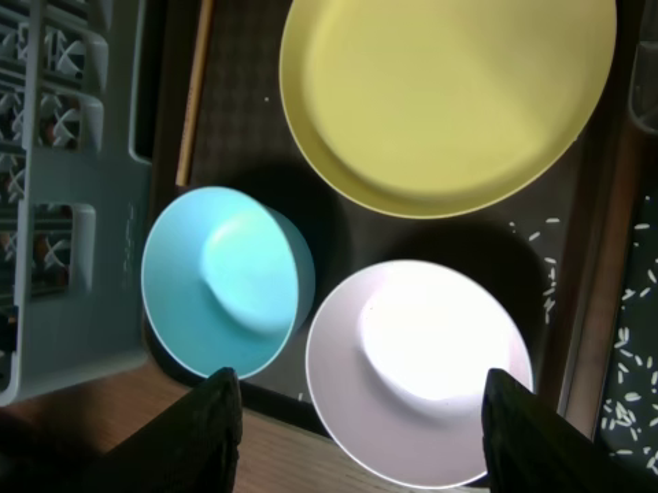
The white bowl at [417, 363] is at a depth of 270 mm.
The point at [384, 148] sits 276 mm from the camera.
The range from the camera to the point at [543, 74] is 234 mm.
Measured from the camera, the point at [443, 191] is 261 mm away.
